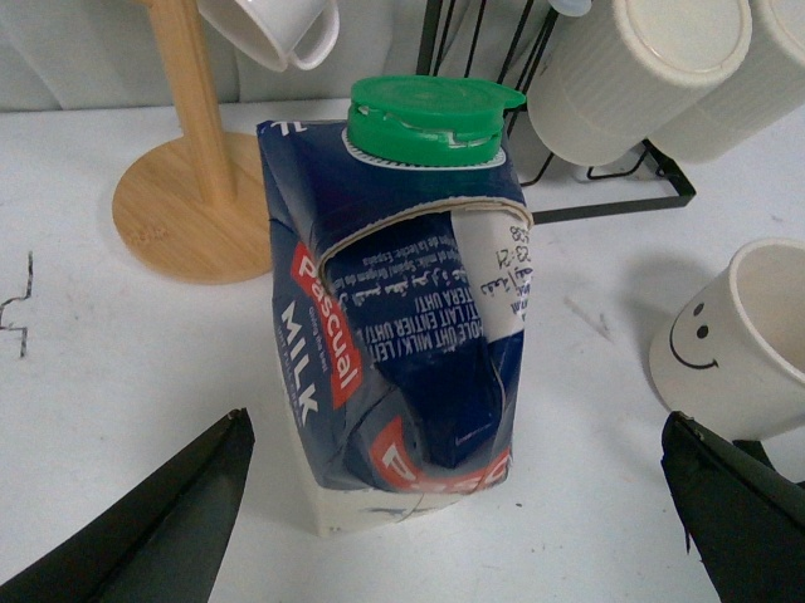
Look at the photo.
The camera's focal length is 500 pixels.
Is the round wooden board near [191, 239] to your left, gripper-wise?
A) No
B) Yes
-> B
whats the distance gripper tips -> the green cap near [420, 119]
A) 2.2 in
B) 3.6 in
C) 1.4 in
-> A
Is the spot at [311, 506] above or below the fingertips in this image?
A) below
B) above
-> A
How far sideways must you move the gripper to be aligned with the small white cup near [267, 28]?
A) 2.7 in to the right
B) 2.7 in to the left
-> B
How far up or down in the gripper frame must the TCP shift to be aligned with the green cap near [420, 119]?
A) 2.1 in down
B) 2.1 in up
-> B
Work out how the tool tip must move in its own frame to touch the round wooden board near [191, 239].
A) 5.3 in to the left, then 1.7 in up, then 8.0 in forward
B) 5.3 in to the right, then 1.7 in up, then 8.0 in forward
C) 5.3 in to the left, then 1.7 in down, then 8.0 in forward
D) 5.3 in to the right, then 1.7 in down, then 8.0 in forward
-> C
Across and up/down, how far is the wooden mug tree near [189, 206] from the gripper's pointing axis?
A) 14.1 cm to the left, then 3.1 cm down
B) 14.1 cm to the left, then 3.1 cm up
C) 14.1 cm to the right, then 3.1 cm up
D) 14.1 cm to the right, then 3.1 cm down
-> A
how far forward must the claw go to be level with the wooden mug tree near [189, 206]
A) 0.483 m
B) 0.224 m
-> B
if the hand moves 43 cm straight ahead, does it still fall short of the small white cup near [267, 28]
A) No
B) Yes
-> A
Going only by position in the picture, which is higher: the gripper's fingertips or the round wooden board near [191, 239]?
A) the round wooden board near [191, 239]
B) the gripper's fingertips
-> A
